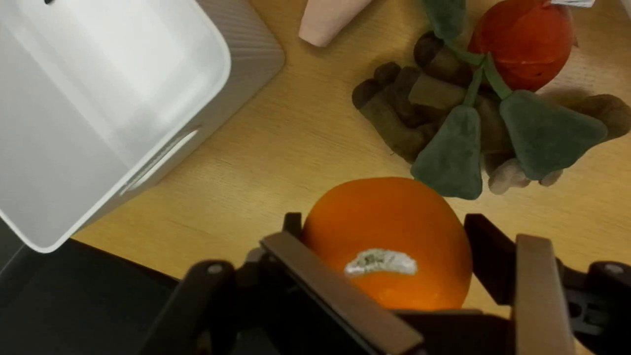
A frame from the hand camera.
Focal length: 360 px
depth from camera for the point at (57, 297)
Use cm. 60.6 cm
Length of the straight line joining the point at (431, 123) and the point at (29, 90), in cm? 46.7 cm
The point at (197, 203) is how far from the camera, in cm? 48.7 cm
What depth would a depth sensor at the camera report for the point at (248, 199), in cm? 46.5 cm
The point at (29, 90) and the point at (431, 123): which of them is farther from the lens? the point at (29, 90)
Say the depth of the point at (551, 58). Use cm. 27.9 cm
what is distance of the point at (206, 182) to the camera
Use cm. 47.2 cm
